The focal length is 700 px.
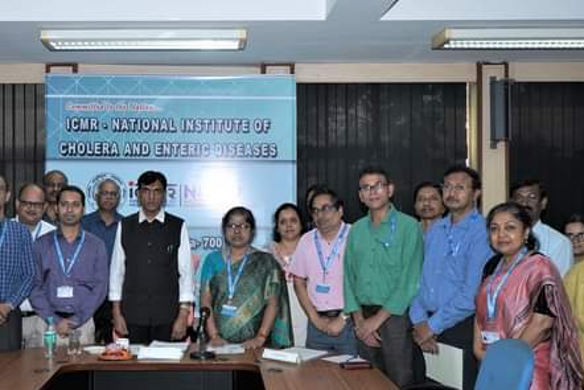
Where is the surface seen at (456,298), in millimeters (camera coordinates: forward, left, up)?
(4060, -927, -587)

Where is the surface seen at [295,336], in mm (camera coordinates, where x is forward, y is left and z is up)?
(4931, -20, -1000)

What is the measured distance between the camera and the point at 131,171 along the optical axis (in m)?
5.72

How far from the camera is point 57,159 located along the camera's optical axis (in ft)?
18.4

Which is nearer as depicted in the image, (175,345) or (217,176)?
(175,345)

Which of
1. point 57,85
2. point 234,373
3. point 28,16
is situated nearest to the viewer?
point 234,373

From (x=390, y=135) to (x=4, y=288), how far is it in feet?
12.1

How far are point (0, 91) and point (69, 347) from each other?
3.19 meters

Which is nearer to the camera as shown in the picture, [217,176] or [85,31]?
[85,31]

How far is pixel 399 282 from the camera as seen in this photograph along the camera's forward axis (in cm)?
414

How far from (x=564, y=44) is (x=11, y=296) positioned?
4381mm

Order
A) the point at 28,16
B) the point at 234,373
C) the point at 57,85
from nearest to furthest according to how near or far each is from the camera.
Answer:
the point at 234,373 < the point at 28,16 < the point at 57,85

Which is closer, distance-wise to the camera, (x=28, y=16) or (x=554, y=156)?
(x=28, y=16)

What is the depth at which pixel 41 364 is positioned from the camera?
3485 millimetres

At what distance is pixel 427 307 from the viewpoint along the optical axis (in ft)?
13.8

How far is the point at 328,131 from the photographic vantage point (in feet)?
20.8

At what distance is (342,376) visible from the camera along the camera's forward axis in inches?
134

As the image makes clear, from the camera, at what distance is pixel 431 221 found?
16.0ft

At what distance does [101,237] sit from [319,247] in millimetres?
1564

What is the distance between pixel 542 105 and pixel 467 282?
304 centimetres

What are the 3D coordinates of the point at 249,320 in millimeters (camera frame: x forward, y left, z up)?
(4197, 261, -760)

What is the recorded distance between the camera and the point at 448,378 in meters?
4.84

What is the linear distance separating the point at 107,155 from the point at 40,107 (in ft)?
3.21
